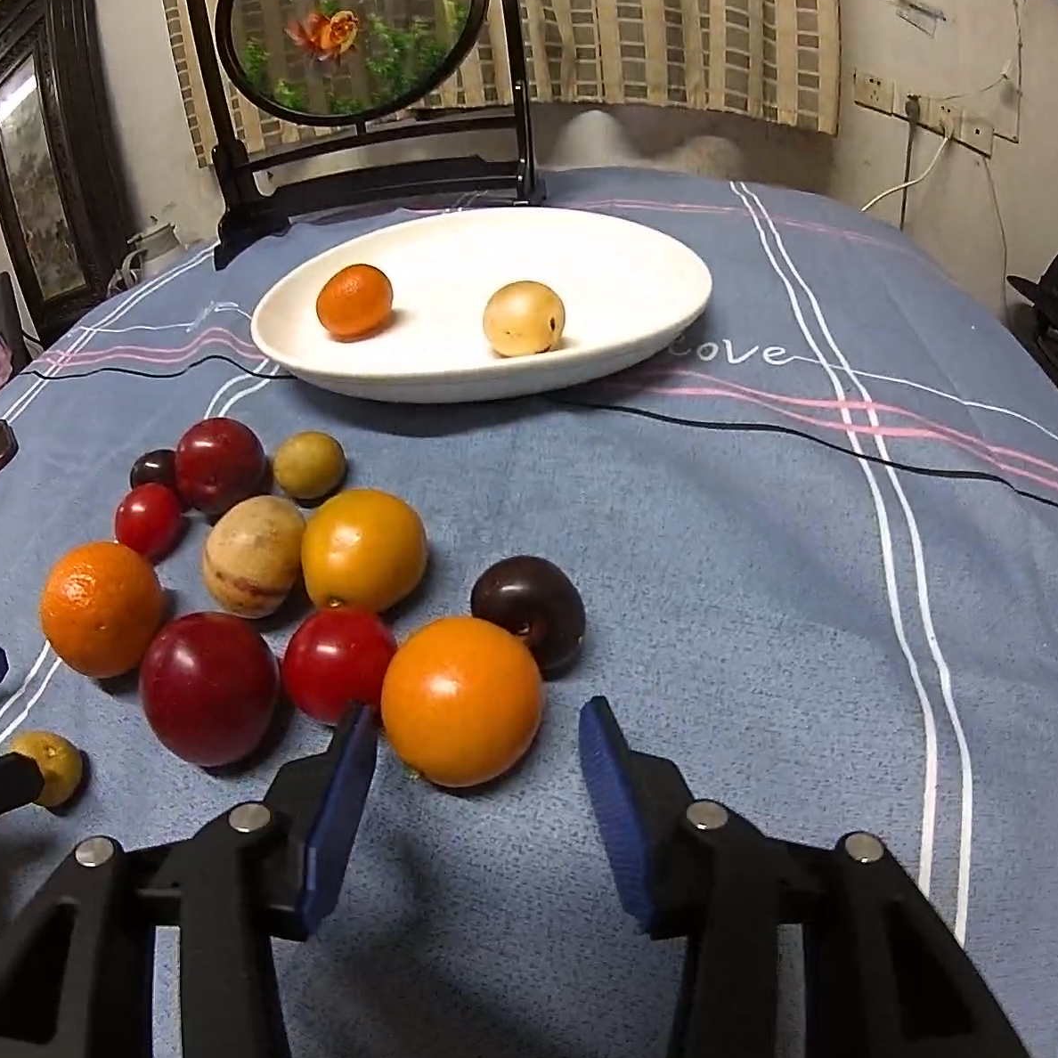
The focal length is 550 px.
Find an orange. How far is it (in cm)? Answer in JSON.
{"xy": [465, 697], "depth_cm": 11.1}
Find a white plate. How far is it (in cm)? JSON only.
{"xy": [632, 287], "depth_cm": 28.2}
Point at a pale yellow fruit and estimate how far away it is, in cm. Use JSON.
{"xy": [252, 549], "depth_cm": 15.0}
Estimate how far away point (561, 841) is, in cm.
11.7
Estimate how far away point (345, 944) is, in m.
0.104
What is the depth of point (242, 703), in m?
0.123
